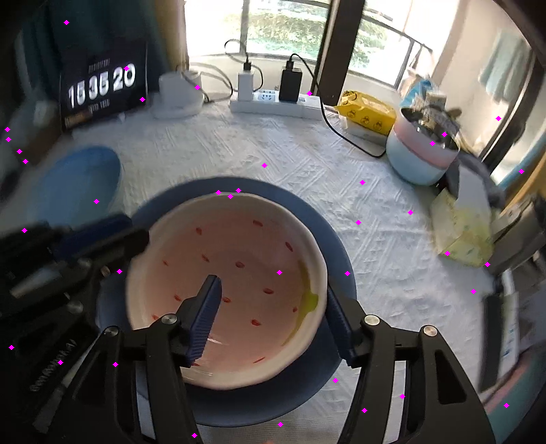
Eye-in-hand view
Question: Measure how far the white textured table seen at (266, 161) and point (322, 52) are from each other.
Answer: 0.386 meters

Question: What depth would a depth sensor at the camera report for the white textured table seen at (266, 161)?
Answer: 0.290 meters

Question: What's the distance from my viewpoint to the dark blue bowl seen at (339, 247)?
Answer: 0.133 meters

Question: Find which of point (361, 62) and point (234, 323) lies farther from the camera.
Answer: point (361, 62)

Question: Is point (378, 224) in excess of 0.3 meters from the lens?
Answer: nope

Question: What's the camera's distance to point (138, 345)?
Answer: 0.061 meters

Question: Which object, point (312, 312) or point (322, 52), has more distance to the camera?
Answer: point (322, 52)

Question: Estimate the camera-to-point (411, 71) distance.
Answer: 1.238 meters

